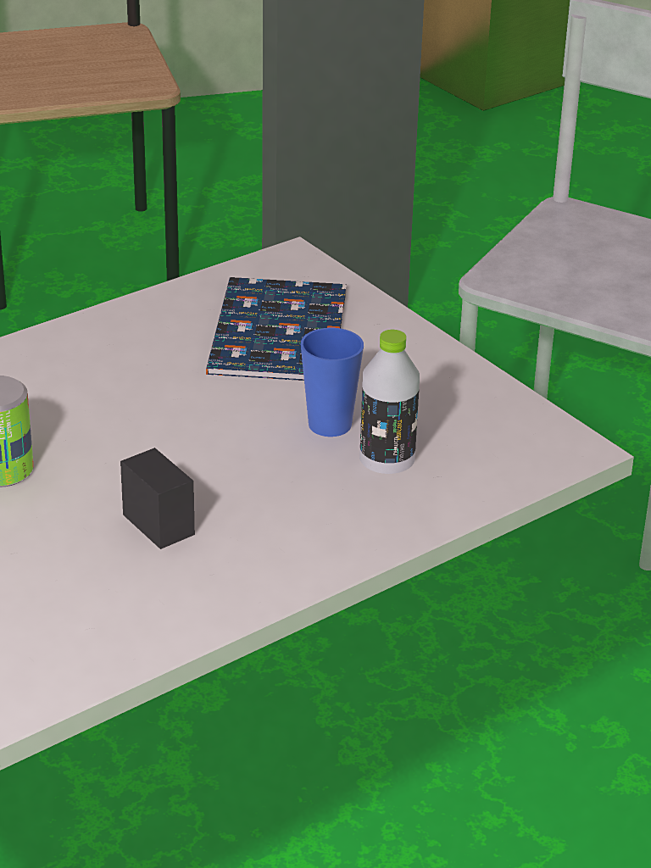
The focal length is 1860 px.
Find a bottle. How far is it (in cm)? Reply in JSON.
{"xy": [389, 407], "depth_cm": 211.5}
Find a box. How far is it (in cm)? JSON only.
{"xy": [158, 497], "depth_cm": 200.0}
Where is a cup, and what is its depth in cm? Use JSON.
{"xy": [331, 378], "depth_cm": 217.1}
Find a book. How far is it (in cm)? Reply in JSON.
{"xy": [271, 325], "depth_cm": 241.9}
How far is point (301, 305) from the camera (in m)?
2.464
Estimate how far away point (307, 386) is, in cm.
220.1
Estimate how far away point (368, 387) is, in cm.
211.6
